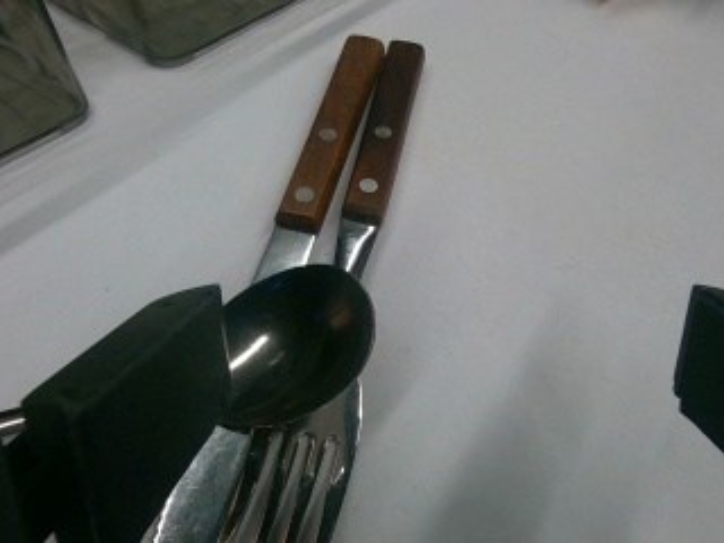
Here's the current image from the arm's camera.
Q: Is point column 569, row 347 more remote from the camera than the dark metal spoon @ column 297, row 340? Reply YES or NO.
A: YES
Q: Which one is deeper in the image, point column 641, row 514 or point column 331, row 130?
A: point column 331, row 130
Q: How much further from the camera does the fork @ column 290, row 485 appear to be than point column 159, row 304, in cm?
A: 2.5 cm
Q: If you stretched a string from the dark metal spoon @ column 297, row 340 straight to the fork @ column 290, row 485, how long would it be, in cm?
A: 3.2 cm
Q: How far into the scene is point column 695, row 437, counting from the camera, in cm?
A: 12.4 cm
